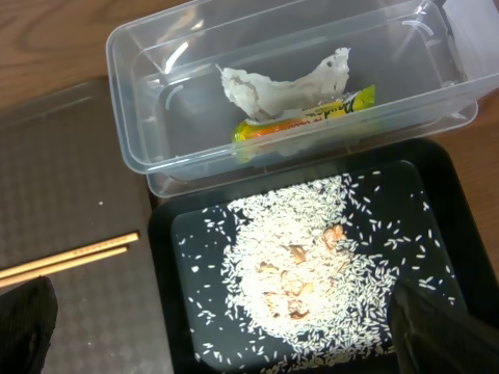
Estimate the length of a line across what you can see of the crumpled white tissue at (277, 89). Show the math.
True size ≈ 11.9 cm
Opposite edges: (226, 98), (349, 77)
Size in pixels = √((349 − 226)² + (98 − 77)²) = 125 px
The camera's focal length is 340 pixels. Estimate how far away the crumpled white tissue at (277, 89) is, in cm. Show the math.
Depth = focal length × true size / size in pixels = 340 × 11.9 / 125 = 32.4 cm
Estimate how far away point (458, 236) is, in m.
0.291
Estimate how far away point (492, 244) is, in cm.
30.3
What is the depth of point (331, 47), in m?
0.358
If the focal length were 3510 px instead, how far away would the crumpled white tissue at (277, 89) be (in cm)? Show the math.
Depth = focal length × true size / size in pixels = 3510 × 11.9 / 125 = 334.2 cm
